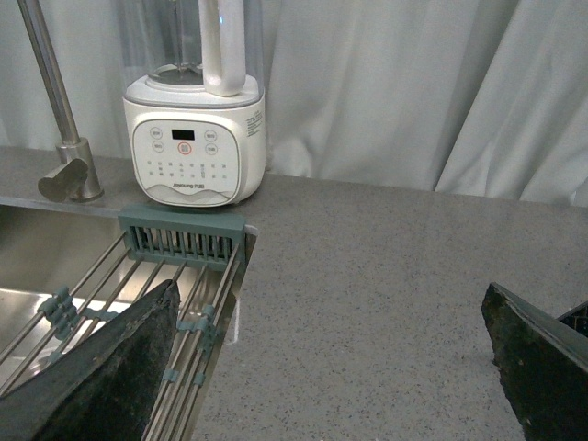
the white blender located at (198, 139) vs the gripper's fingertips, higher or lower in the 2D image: higher
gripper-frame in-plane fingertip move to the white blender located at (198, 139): 136 millimeters to the left, 77 millimeters down
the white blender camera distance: 486 millimeters
